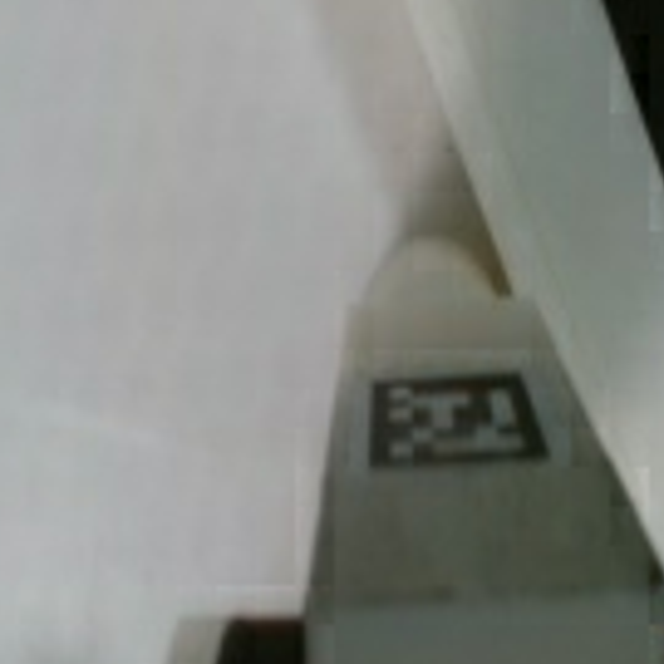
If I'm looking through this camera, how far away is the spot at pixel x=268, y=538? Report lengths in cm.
16.4 centimetres

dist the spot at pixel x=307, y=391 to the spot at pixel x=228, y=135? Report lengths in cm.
3.3 centimetres

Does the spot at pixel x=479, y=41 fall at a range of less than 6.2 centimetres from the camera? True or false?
false

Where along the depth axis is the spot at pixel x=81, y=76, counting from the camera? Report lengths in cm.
15.7 centimetres

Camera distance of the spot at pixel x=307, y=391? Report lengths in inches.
6.3 inches

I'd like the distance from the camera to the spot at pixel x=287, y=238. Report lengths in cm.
15.7 centimetres

